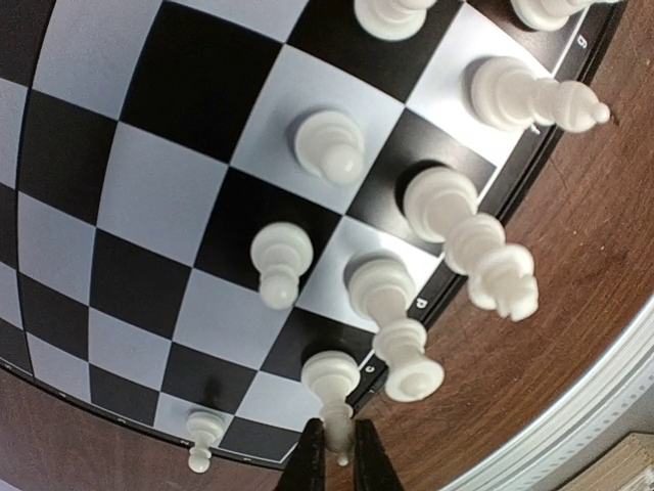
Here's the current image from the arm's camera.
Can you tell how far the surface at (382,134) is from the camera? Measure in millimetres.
79mm
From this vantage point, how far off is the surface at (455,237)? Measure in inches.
2.5in
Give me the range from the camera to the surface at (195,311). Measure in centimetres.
9.8cm
